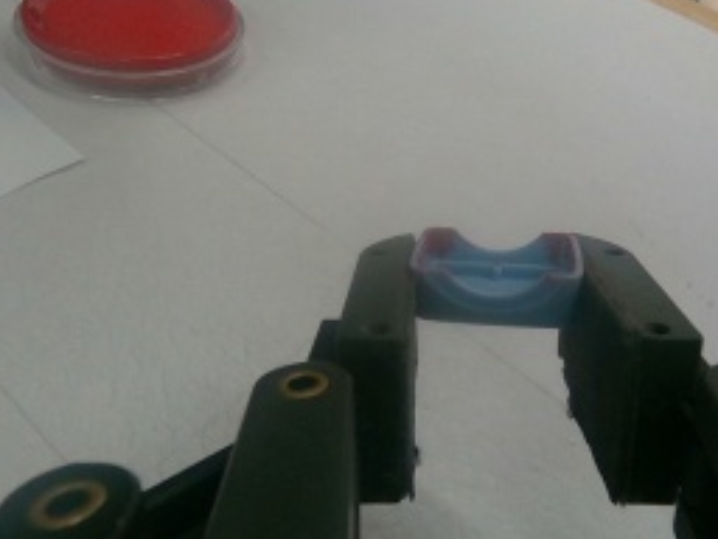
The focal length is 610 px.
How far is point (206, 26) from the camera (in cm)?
23.6
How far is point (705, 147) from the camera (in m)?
0.27
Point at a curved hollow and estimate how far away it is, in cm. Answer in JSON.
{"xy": [495, 276], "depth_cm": 8.2}
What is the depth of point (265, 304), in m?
0.17
